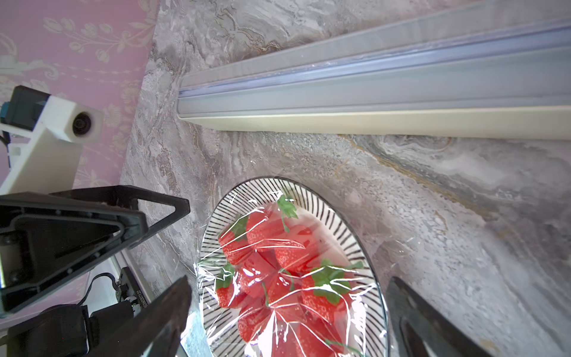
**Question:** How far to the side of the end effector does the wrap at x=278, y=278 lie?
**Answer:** 0.007 m to the left

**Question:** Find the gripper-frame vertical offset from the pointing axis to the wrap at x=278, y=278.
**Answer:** 0.060 m down

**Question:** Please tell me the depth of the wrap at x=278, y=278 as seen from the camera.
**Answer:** 0.169 m

